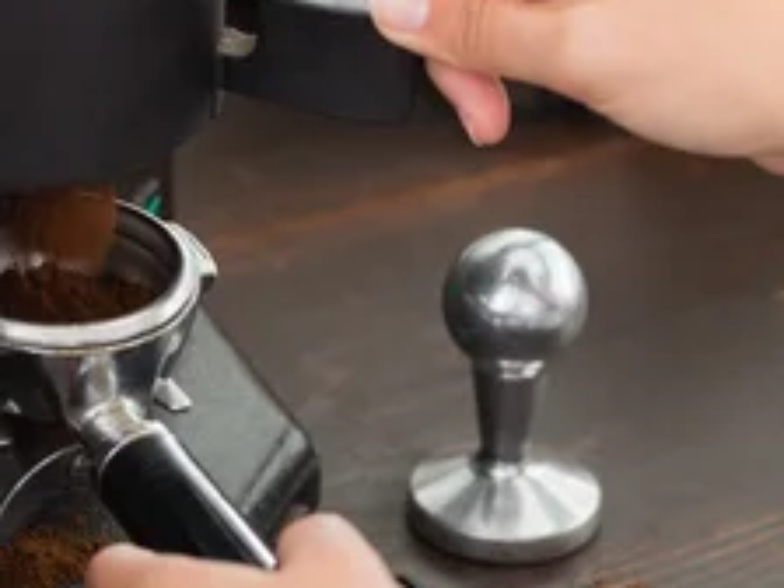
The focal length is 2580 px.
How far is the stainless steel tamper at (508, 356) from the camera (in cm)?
90.0
